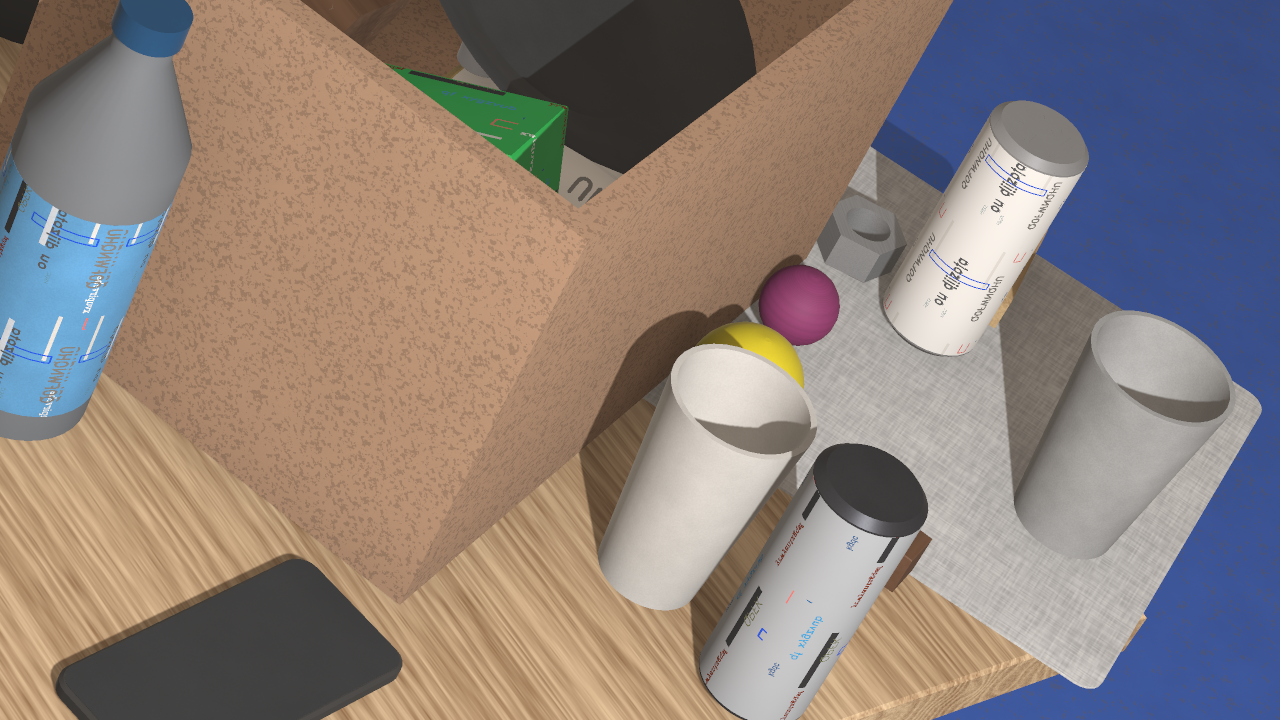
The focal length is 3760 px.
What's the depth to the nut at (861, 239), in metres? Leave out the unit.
1.90
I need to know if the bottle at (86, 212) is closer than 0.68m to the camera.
no
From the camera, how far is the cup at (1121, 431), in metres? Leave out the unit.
1.76
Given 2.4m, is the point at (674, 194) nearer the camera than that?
yes
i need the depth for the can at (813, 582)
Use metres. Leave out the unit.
1.59
